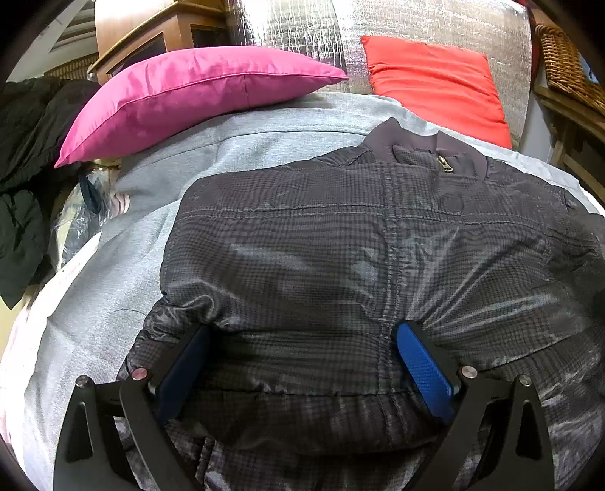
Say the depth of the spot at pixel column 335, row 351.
roughly 10.9 centimeters
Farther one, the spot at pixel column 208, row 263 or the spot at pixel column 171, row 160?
the spot at pixel column 171, row 160
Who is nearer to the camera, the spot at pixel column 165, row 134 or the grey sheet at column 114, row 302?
the grey sheet at column 114, row 302
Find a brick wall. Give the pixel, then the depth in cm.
I don't see the brick wall anywhere in the frame.
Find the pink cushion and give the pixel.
column 197, row 94
